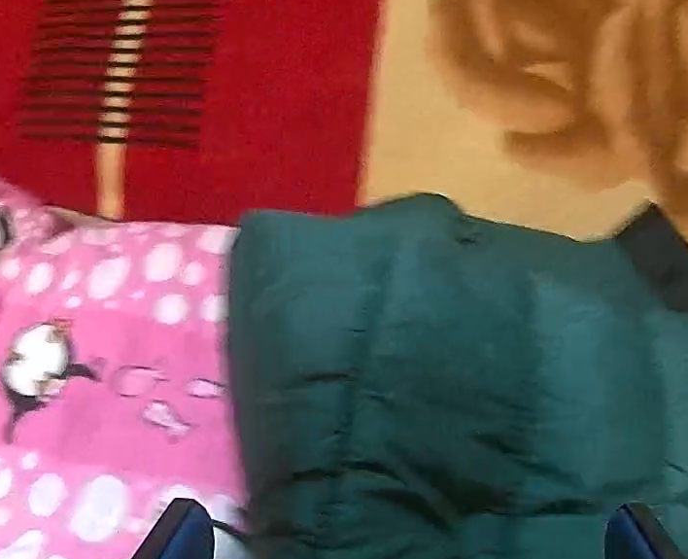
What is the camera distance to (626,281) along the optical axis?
23.8 cm

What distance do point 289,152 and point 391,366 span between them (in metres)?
0.158

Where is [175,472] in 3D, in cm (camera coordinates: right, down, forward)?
(-5.6, 6.1, 18.4)

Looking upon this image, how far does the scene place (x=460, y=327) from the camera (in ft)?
0.567

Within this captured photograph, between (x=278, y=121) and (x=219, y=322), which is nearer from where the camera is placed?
(x=219, y=322)

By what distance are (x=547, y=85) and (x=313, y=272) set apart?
0.156 meters

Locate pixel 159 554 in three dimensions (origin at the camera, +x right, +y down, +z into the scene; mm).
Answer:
(-33, 46, 92)

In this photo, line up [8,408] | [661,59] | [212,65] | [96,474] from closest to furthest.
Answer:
[96,474]
[8,408]
[661,59]
[212,65]

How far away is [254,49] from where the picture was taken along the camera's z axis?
0.281 m

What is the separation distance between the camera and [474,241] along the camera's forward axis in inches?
9.29

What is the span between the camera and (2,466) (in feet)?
0.596

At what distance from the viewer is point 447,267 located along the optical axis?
19.0 cm

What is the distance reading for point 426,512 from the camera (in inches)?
5.17

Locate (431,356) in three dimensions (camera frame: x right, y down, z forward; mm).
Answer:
(24, 21, 163)

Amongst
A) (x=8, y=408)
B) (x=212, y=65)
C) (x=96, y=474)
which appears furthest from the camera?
(x=212, y=65)

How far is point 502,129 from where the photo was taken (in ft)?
0.872

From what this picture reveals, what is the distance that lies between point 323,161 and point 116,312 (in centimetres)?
11.8

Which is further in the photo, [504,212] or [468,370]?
[504,212]

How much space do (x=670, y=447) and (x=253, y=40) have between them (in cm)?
25.4

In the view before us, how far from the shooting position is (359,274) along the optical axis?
0.595ft

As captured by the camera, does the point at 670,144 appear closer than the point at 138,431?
No

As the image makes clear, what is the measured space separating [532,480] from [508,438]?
0.043ft

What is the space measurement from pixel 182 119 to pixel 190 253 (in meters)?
0.076
